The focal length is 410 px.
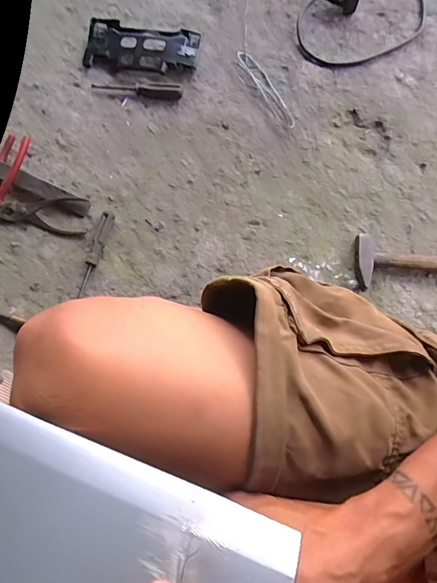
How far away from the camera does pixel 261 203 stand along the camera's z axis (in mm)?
683

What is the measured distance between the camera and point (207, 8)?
30.54 inches

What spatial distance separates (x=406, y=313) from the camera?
2.075 ft

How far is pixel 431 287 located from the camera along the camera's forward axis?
0.649 meters

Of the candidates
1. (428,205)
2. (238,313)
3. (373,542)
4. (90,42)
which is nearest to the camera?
(373,542)

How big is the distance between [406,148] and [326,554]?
2.246 ft

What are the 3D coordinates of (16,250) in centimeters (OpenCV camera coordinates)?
(-33.6, -6.8, 67.7)

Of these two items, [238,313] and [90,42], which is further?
[90,42]

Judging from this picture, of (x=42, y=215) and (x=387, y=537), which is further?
(x=42, y=215)

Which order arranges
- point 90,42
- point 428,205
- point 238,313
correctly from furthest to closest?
1. point 90,42
2. point 428,205
3. point 238,313

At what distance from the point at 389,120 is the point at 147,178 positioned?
0.439 m

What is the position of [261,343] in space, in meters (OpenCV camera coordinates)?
(0.025, 0.031, 0.239)

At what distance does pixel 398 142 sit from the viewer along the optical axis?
0.710 m

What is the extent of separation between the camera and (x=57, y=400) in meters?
0.216

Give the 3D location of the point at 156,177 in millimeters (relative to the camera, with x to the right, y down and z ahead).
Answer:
(-107, -195, 700)

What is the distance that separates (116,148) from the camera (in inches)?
28.12

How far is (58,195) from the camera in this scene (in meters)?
0.687

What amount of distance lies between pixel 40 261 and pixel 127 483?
1.800 ft

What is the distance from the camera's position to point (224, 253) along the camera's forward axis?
2.172 ft

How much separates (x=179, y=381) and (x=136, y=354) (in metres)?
0.028

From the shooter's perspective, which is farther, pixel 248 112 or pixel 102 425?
pixel 248 112

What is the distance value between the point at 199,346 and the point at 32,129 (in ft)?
2.151

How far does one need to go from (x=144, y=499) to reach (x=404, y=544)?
0.139 metres
